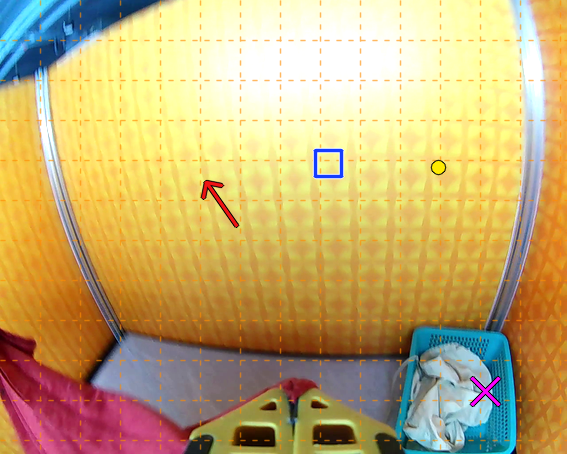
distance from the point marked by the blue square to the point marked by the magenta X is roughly 604 millimetres
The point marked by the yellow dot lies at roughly 509 millimetres from the camera.
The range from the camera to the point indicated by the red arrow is 606 millimetres.
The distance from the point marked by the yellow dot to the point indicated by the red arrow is 475 millimetres.
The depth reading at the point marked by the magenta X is 468 millimetres.
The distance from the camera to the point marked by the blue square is 549 millimetres.
